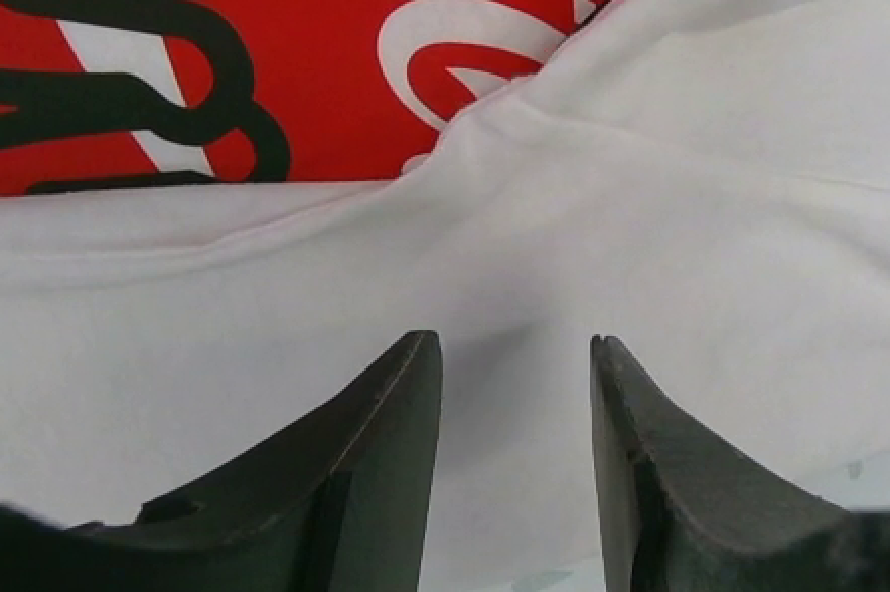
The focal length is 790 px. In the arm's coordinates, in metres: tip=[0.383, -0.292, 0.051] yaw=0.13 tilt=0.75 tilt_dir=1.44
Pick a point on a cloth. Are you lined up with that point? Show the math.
Cloth: pixel (854, 164)
Where the gripper would land if it went straight down: (489, 316)
Gap right in the image ≈ 0.087 m
Gap up in the image ≈ 0.033 m
Image right, in the arm's axes = (cos(yaw), sin(yaw)) = (cos(0.13), sin(0.13)) = (0.992, 0.130)
Image up, in the arm's axes = (-sin(yaw), cos(yaw)) = (-0.130, 0.992)
Move = gap right * image right + gap up * image up = 0.087 * (0.992, 0.130) + 0.033 * (-0.130, 0.992) = (0.082, 0.044) m
Target = tip + move = (0.383, -0.292) + (0.082, 0.044) = (0.465, -0.248) m
Length of the move = sqrt(0.082^2 + 0.044^2) = 0.093 m
Lined up (within 0.02 m)? 0.093 >= 0.02, so no
